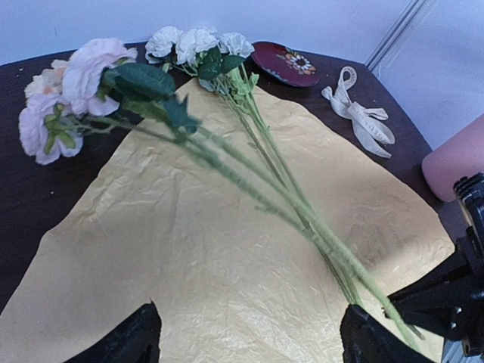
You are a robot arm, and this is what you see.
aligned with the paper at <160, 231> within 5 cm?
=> No
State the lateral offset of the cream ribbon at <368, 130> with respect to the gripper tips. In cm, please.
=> Right 22.1 cm
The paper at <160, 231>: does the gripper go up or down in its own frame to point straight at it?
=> Down
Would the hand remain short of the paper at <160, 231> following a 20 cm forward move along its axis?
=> No
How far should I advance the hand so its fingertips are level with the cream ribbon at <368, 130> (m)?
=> Approximately 0.382 m
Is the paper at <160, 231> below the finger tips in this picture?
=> No
